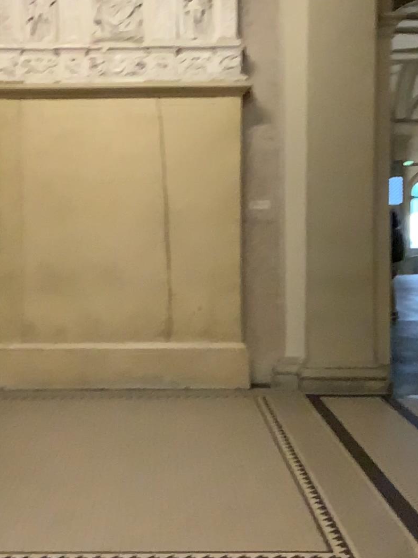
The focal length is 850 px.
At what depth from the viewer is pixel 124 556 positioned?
3.76 metres

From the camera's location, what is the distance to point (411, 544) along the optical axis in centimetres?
369

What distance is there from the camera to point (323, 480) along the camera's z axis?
15.6ft

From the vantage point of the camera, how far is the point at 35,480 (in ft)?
15.6

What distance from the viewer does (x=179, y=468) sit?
5.01 metres
